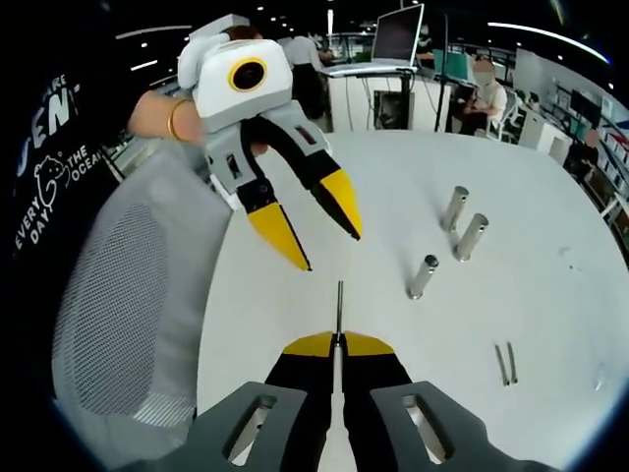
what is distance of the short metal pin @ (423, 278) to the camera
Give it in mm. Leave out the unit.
167
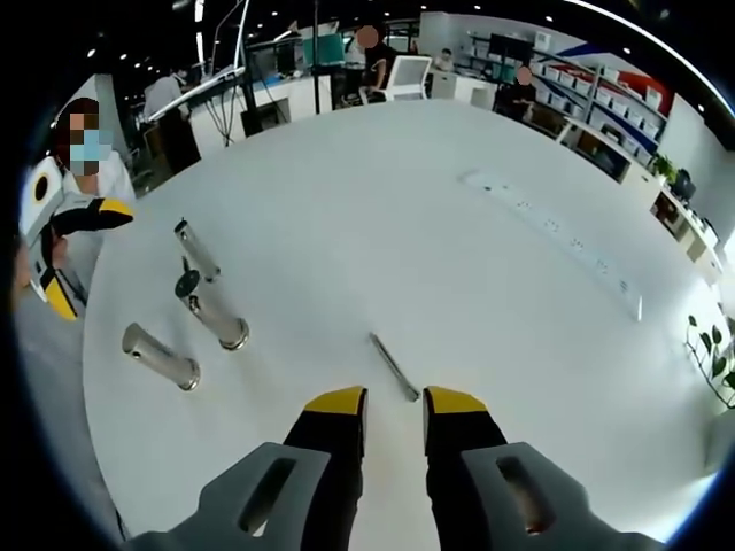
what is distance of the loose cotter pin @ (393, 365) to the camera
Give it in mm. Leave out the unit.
148
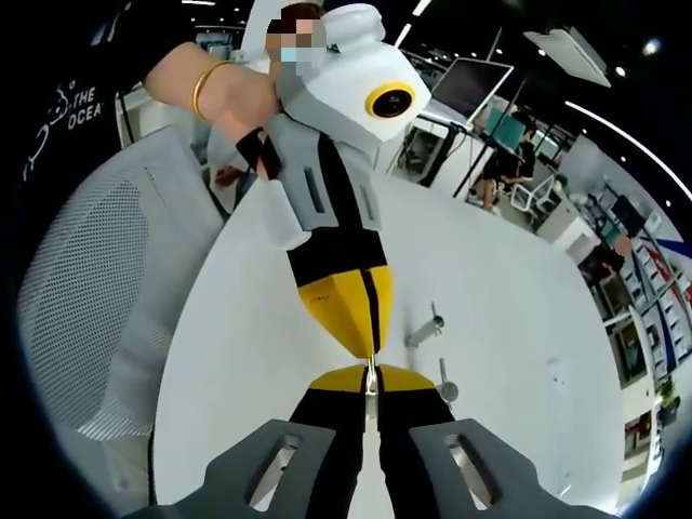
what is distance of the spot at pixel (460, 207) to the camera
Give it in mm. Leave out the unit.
530
